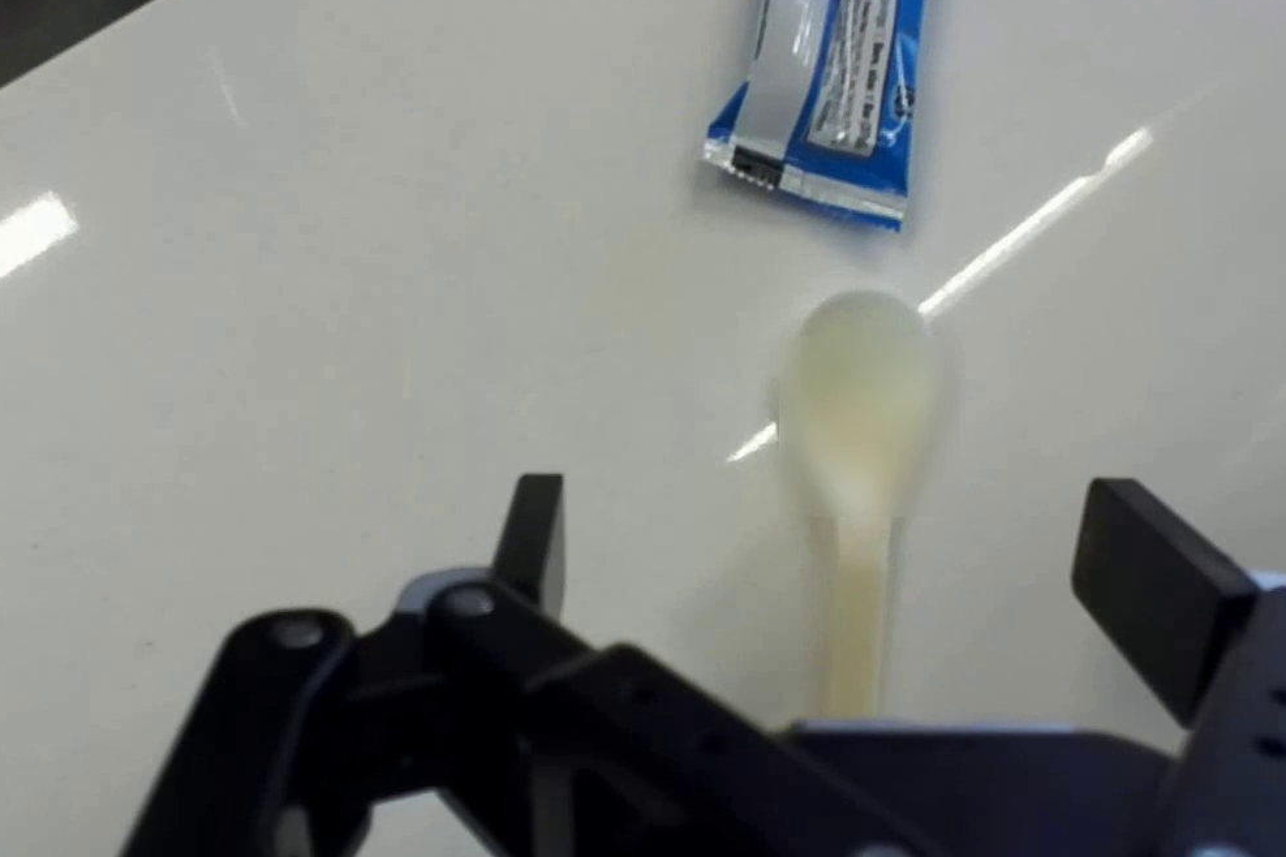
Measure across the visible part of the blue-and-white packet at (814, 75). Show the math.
Actual size ~ 4.2 cm
Endpoints: (747, 69), (916, 86)
Apparent size = sqrt((916 - 747)**2 + (86 - 69)**2) = 170 px
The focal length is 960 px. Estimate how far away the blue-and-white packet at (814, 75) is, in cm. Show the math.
Depth = focal length * actual size / apparent size = 960 * 4.2 / 170 = 23.7 cm
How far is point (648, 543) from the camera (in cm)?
21.7
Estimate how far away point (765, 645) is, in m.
0.22
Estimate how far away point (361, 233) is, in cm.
21.8
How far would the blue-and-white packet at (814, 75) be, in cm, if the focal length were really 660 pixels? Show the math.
Depth = focal length * actual size / apparent size = 660 * 4.2 / 170 = 16.3 cm
